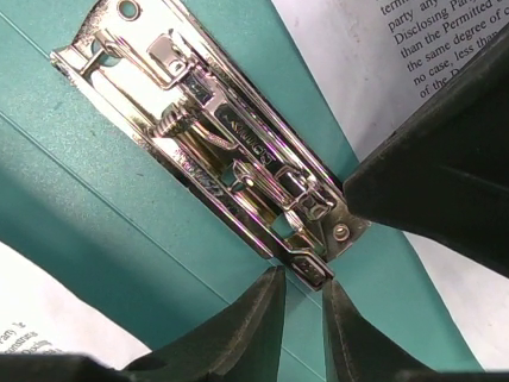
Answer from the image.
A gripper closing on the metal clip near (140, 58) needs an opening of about 0.034m.
